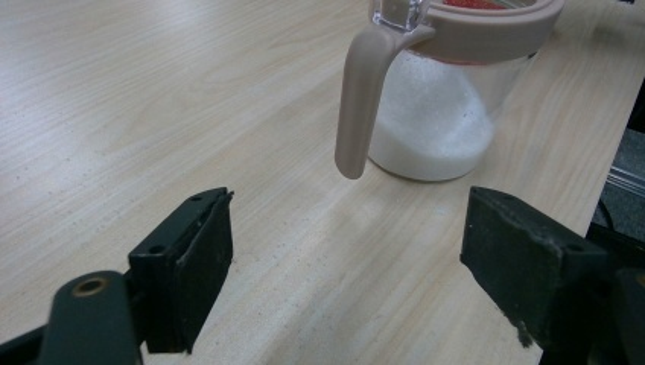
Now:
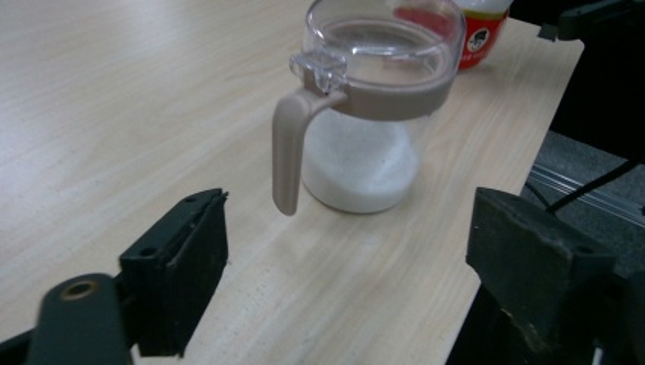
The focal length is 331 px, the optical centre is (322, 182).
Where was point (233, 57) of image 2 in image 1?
[277, 25]
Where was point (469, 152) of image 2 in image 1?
[545, 119]
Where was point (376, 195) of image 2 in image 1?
[448, 160]
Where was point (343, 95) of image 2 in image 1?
[429, 28]
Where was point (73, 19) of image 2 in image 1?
out of view
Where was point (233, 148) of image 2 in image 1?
[283, 113]
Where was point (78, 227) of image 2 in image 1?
[125, 191]
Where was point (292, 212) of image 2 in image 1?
[359, 174]
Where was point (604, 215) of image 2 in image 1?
out of view
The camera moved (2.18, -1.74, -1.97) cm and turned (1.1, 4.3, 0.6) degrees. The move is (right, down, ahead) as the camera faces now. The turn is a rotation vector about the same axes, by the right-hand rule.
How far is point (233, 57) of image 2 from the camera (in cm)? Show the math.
Same point in image 1: (277, 25)
Lens distortion: small
Without the rotation = (277, 25) rotated by (-1.1, -4.3, -0.6) degrees = (250, 31)
Disparity in y = 31 − 57 = -26 px
Pixels from centre = 31 − 182 = -151 px
Depth = (focal length × move down − pixels from centre × move ahead) ÷ disparity = (331 × (-1.74) − (-151) × (-1.97)) ÷ (-26) = (-575.94 − 297.47) ÷ (-26) = -873.41 ÷ (-26) = 33.6 cm
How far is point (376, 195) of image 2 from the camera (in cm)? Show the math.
Same point in image 1: (448, 160)
Lens distortion: small
Without the rotation = (448, 160) rotated by (-1.1, -4.3, -0.6) degrees = (420, 166)
Disparity in x = 420 − 376 = 44 px
Pixels from centre = 420 − 322 = 98 px
Depth = (focal length × move right − pixels from centre × move ahead) ÷ disparity = (331 × 2.18 − 98 × (-1.97)) ÷ 44 = (721.58 − (-193.06)) ÷ 44 = 914.64 ÷ 44 = 20.8 cm
